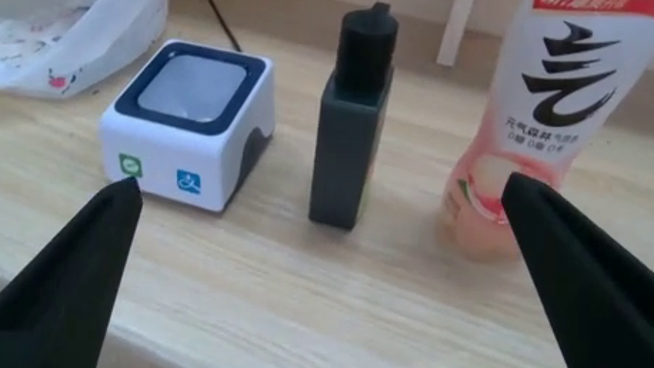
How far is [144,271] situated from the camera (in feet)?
0.972

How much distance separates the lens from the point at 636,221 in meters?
0.368

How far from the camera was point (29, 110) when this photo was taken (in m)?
0.406

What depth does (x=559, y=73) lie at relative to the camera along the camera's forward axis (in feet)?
0.755

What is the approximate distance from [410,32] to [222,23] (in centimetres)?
22.3

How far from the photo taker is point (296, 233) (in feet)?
1.081

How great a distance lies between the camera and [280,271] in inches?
12.02

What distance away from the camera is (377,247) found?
32.7 cm

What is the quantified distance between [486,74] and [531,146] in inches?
10.57

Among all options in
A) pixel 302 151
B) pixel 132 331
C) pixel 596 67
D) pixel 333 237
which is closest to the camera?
pixel 596 67

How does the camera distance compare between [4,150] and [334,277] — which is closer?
[334,277]

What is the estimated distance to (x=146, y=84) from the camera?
34.1 centimetres

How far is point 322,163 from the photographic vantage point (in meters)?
0.303

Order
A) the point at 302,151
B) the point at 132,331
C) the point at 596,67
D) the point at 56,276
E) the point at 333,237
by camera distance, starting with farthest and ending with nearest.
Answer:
1. the point at 302,151
2. the point at 333,237
3. the point at 132,331
4. the point at 596,67
5. the point at 56,276

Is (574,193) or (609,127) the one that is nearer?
(574,193)

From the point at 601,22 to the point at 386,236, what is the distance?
0.179 m

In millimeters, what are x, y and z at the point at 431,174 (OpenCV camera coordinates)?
(84, -7, 387)

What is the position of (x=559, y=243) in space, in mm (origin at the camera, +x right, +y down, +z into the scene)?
(49, 13, 102)

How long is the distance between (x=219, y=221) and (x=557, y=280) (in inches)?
10.31

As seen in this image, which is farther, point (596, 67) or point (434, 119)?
point (434, 119)

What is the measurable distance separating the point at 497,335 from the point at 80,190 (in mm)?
309

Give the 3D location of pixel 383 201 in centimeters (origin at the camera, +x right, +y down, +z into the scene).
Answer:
(4.2, 1.4, 36.0)

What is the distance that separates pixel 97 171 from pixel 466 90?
35.3 centimetres
